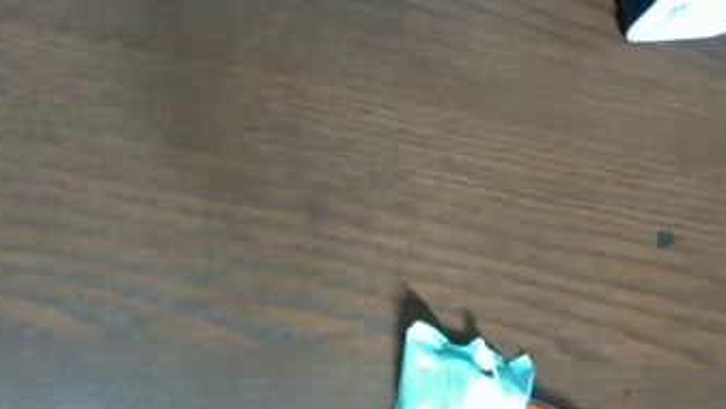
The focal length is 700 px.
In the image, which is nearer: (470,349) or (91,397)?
(91,397)

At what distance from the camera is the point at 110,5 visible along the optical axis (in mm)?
358

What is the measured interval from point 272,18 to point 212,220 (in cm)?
11.3

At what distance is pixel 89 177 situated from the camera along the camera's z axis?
13.52 inches

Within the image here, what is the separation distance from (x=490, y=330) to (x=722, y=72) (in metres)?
0.241

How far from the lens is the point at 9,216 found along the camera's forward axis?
33.2cm

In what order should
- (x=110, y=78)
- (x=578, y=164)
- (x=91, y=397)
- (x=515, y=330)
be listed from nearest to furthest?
1. (x=91, y=397)
2. (x=110, y=78)
3. (x=515, y=330)
4. (x=578, y=164)

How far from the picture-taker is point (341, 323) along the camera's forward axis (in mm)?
364

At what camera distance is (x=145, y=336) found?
0.339 m

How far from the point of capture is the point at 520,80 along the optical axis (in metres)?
0.412

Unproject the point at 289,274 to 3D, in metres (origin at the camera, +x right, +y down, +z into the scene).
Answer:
(-0.037, 0.036, 0.361)

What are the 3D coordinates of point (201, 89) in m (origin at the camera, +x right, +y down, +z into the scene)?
(-0.082, -0.059, 0.363)

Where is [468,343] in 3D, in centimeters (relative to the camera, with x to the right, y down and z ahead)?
(5.8, 7.6, 37.9)

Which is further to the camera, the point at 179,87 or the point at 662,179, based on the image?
the point at 662,179

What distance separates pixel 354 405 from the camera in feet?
1.178

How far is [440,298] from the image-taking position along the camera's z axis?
379 mm

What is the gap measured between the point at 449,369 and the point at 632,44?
24.2 cm

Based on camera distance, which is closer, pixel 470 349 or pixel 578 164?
pixel 470 349

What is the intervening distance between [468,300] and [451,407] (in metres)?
0.065

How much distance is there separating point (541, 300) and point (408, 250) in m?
0.085

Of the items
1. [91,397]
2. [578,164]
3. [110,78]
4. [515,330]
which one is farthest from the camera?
[578,164]

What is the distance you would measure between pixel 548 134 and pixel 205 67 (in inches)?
7.79

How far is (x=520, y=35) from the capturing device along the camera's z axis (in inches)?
16.38
